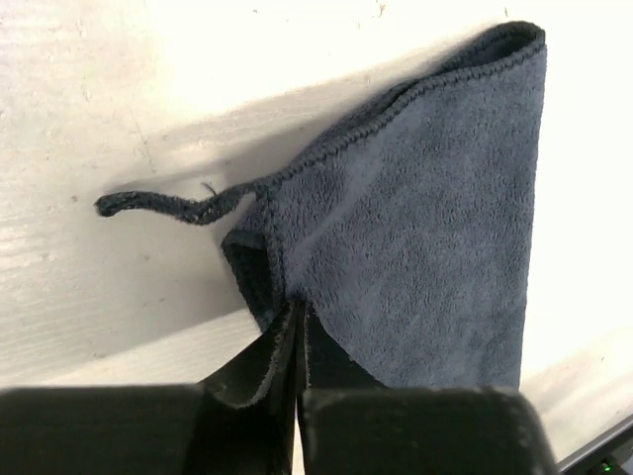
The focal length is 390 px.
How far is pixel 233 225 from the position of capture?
13.8 cm

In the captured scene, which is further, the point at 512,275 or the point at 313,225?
the point at 512,275

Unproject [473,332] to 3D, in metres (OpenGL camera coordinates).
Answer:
(0.086, -0.053, -0.221)

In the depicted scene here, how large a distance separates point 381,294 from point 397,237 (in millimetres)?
28

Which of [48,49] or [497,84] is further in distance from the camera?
[497,84]

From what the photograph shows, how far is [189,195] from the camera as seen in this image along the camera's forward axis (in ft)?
0.416

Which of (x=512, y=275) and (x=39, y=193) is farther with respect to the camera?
(x=512, y=275)

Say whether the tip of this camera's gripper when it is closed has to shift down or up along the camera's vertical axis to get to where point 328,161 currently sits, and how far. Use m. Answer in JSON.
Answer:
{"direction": "up", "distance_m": 0.052}

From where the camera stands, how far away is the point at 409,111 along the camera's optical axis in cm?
14.3

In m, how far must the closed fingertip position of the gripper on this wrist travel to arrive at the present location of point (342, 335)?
0.035

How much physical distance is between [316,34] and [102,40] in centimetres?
6.2

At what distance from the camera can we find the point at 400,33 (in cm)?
13.6

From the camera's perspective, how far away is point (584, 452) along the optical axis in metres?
0.467

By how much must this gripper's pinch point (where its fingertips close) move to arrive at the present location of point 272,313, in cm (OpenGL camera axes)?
(-1.2, -0.4, -0.5)

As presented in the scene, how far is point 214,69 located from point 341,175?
0.054 meters

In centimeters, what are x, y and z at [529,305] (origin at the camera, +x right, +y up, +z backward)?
(13.9, -4.3, -25.6)

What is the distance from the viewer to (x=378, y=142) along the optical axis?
142mm

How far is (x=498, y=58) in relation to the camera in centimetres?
15.6

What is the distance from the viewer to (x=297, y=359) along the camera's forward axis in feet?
0.297

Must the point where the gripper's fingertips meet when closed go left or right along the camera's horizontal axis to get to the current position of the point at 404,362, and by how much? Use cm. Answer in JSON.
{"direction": "right", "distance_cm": 5.1}

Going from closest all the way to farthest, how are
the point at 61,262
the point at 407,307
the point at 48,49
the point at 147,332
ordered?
the point at 48,49 → the point at 61,262 → the point at 147,332 → the point at 407,307

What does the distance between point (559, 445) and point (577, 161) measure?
0.355m

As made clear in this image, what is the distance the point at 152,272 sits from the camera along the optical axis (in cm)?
13.2

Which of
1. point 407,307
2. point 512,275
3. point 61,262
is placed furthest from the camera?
point 512,275

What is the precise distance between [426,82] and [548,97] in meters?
0.081

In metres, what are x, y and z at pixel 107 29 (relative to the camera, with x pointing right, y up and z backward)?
(-0.056, 0.055, -0.099)

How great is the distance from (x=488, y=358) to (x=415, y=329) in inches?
2.94
